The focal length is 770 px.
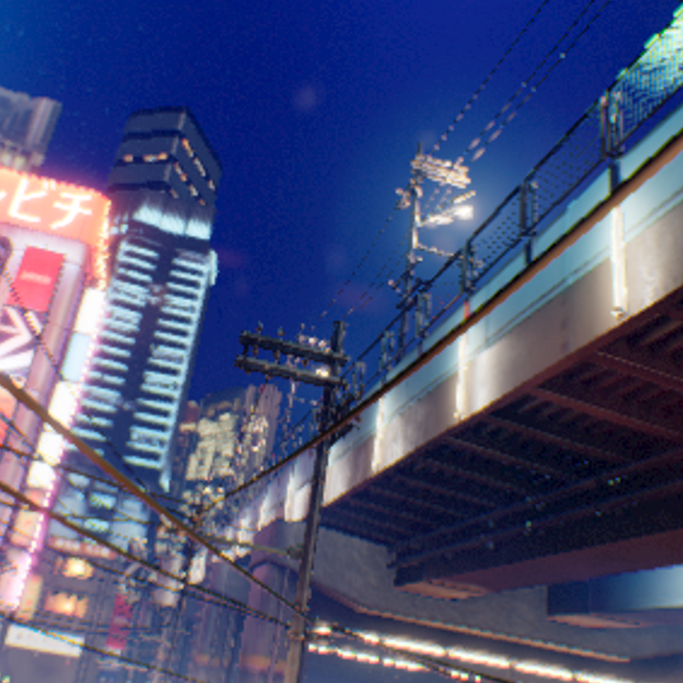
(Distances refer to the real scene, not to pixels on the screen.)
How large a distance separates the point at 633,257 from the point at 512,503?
32.4ft

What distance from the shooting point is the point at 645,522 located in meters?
14.9

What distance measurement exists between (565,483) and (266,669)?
1256cm

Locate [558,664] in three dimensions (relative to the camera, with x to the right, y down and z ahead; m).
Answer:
(7.44, 11.16, 28.84)

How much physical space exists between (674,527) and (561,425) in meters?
2.48

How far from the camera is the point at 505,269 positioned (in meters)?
14.5

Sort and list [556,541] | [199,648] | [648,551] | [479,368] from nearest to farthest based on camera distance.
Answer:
1. [479,368]
2. [648,551]
3. [556,541]
4. [199,648]

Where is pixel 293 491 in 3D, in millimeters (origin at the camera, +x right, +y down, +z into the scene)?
(-1871, 5315, 28559)

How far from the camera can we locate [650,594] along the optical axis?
22905mm

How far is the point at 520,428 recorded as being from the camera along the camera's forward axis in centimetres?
1493

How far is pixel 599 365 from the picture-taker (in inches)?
496

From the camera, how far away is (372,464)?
19.4 metres

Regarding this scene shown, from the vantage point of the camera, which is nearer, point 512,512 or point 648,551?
point 648,551

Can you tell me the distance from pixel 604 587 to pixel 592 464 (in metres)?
9.85

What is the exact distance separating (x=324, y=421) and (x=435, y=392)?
4757 mm

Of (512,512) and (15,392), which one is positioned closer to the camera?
(15,392)

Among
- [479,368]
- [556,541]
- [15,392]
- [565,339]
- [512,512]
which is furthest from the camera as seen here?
[512,512]

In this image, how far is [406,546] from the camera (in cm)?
2626

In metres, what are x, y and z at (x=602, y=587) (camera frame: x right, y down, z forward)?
(7.83, 7.38, 25.07)

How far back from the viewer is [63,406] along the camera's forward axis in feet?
161

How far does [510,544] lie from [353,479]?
430 cm

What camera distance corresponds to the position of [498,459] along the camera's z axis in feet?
55.1

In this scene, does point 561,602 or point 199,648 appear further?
point 199,648
